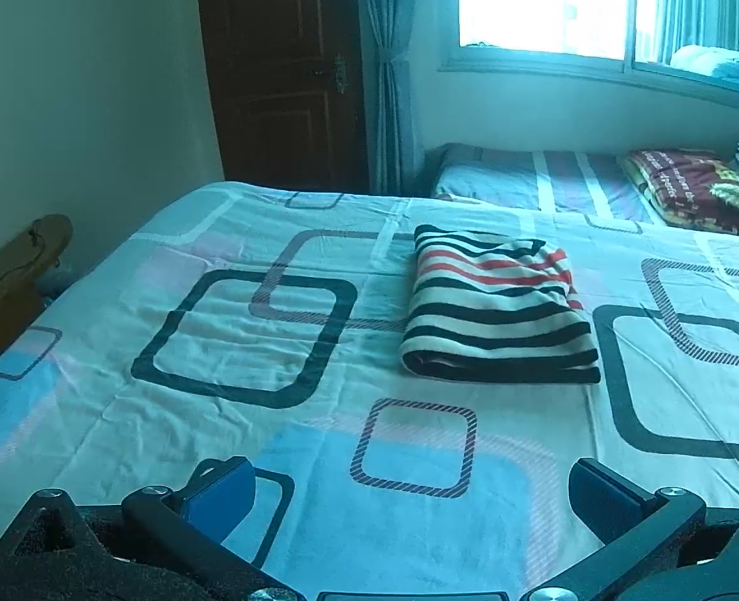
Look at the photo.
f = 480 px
Measured point to point, the surface at (459,193) and the surface at (371,564) are 1.46 m apart.
The range from the camera to the surface at (371,564) is 0.33 m.
The actual distance between the surface at (322,41) and the surface at (437,47) is close to 0.54 m.
The camera depth at the surface at (459,193) is 1.63 m.
